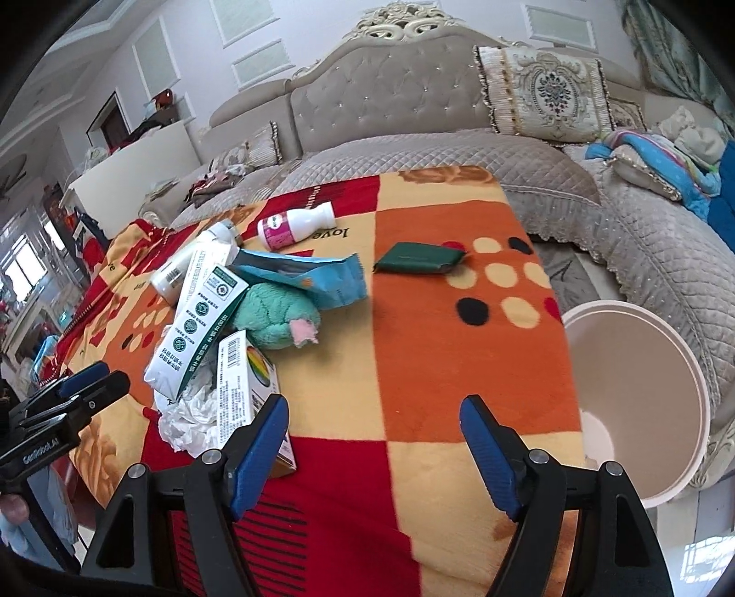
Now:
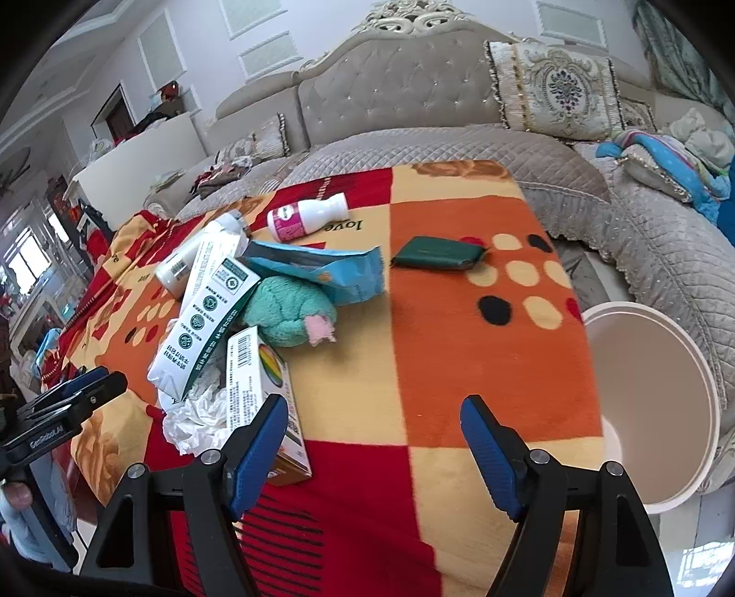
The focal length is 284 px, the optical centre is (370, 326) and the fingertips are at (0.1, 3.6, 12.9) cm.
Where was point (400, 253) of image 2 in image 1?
[382, 259]
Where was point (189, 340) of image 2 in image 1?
[183, 344]
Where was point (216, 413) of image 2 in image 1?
[208, 411]
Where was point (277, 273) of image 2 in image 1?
[264, 280]
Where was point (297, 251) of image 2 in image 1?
[283, 259]
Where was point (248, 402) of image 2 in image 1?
[236, 399]
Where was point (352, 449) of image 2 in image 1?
[334, 444]
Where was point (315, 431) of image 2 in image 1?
[300, 428]
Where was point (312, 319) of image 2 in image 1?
[297, 323]
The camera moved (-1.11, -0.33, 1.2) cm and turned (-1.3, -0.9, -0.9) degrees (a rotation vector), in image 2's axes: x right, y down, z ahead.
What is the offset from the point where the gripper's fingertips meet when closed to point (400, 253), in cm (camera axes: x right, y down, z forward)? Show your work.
Match in image 1: (382, 259)
Lens distortion: small
With the camera's turn undone = (382, 259) rotated by (1.3, 0.9, 0.9) degrees = (388, 252)
Disparity in x = 388 − 400 = -12 px
Pixels from centre = 388 − 370 = 18 px
Depth = (focal length × move right − pixels from centre × move ahead) / disparity = (284 × (-1.11) − 18 × 1.2) / (-12) = (-315.24 − 21.6) / (-12) = -336.84 / (-12) = 28.1 cm
Right of the camera ≈ 3.1 cm
Down from the camera ≈ -7.4 cm
From the fingertips = (right, down, depth) − fingertips = (3.1, -7.4, 28.1) − (0.1, 3.6, 12.9) = (3.0, -11.0, 15.2) cm
Would closing now pinch that exact spot? no
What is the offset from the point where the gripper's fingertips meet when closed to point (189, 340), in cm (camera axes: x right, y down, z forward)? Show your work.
Match in image 1: (183, 344)
Lens distortion: too large to triangulate
Estimated depth ≈ 18.1 cm
Right of the camera ≈ -13.4 cm
Down from the camera ≈ 1.1 cm
From the fingertips = (right, down, depth) − fingertips = (-13.4, 1.1, 18.1) − (0.1, 3.6, 12.9) = (-13.5, -2.5, 5.2) cm
Would closing now pinch that exact spot? no
